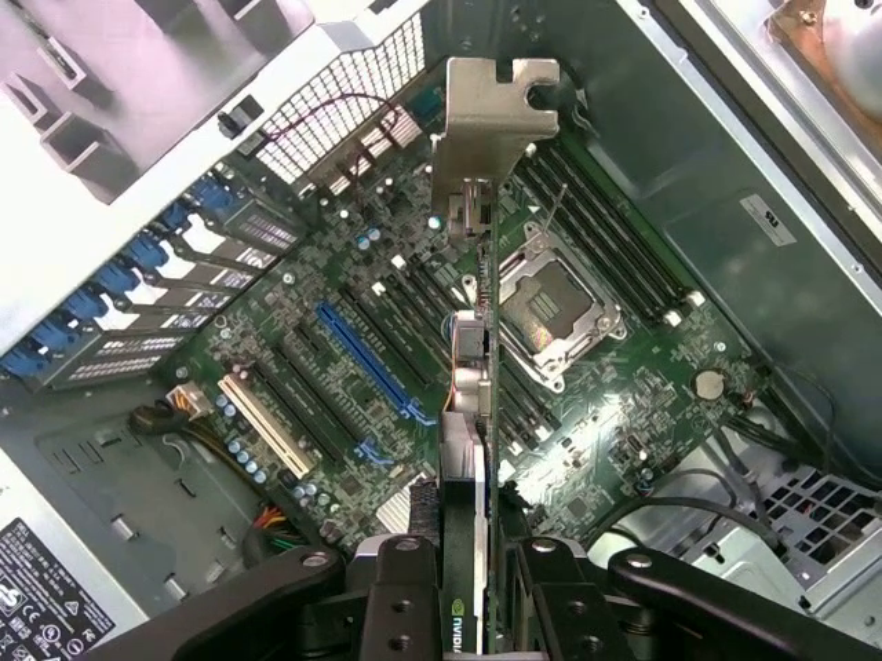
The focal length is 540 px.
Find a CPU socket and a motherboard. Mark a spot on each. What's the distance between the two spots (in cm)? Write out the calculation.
CPU socket: pixel (558, 313), depth ≈ 36.9 cm
Motherboard: pixel (320, 372), depth ≈ 37.6 cm
Offset across the image ≈ 16.8 cm
Depth offset = 37.6 - 36.9 = 0.7 cm
Total distance = sqrt(offset across the image^2 + depth offset^2) = sqrt(16.8^2 + 0.7^2) = 16.8 cm
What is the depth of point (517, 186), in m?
0.370
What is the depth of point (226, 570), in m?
0.299
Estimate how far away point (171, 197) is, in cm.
22.4
